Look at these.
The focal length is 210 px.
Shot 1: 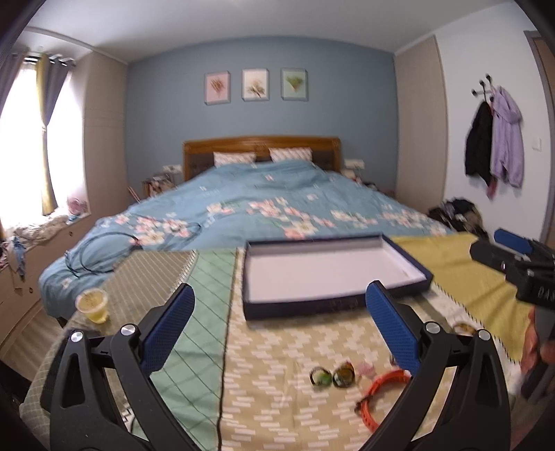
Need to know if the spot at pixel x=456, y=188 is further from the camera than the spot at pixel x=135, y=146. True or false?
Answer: False.
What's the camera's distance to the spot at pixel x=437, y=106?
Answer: 1.51 m.
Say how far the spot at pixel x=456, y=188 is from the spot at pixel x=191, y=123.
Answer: roughly 2.96 m
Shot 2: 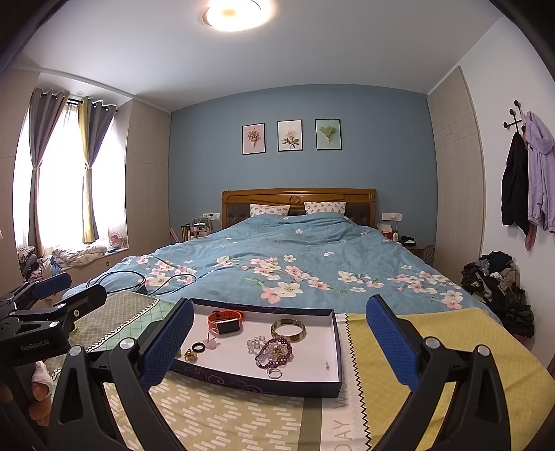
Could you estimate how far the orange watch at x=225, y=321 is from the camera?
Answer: It's roughly 0.35 m from the lens.
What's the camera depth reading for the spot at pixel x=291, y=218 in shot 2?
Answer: 2.14 m from the camera.
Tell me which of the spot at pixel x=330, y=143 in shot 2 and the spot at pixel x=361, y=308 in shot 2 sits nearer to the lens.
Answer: The spot at pixel x=361, y=308 in shot 2 is in front.
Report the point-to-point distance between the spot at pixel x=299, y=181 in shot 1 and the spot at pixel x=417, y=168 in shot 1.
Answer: My estimate is 1.49 m.
